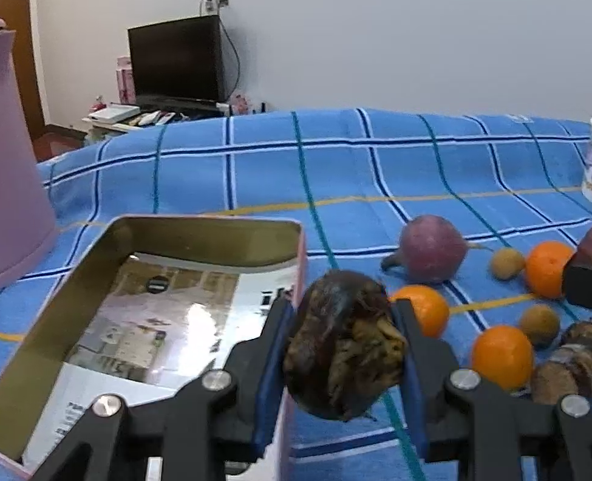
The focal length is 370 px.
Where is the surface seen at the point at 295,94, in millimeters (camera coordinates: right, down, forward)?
(-14, -664, 1605)

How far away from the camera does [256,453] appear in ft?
0.23

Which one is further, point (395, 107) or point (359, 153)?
point (395, 107)

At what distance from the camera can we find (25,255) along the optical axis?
285 mm

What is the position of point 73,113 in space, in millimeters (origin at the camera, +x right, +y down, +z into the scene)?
(-2194, -1161, 2979)

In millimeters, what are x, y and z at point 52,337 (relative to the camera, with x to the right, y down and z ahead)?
(-151, 61, 187)

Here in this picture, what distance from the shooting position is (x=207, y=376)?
0.08 metres

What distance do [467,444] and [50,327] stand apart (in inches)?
8.73

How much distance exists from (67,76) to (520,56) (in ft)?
11.82

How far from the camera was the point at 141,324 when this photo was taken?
23.6 centimetres

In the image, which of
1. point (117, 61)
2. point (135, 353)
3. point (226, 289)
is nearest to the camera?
point (135, 353)

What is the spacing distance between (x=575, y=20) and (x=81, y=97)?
3538 millimetres

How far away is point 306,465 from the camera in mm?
158

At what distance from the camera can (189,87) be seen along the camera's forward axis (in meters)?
1.77

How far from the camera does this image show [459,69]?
1159 millimetres

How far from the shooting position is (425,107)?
131.0 centimetres

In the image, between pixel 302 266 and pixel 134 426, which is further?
pixel 302 266

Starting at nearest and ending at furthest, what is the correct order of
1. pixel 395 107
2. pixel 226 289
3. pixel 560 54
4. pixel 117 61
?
1. pixel 226 289
2. pixel 560 54
3. pixel 395 107
4. pixel 117 61

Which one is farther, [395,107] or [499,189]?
[395,107]

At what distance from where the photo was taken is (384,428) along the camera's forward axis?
6.66 inches

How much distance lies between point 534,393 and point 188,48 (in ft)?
6.39

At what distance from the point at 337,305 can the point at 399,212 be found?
0.869 feet

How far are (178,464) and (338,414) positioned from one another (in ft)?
0.15
